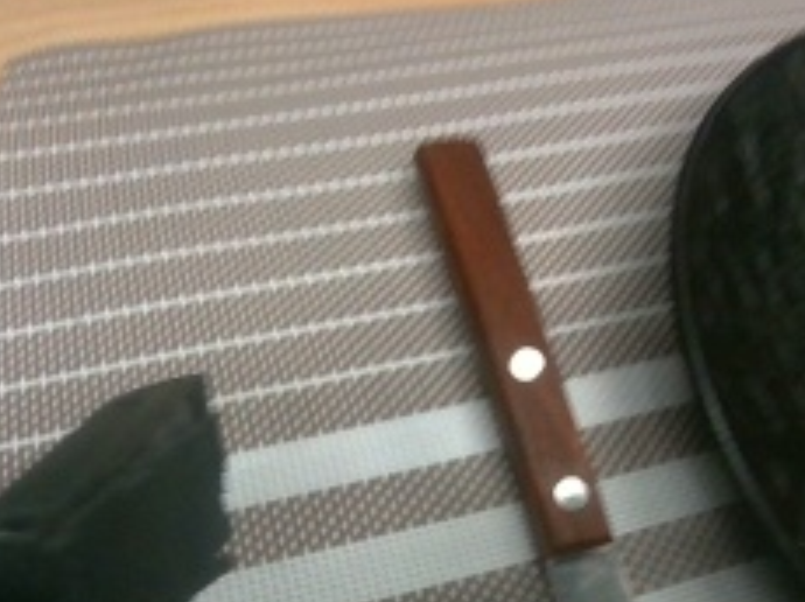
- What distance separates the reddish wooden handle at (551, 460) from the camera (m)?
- 0.137 metres
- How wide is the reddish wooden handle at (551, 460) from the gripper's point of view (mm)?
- 13 millimetres
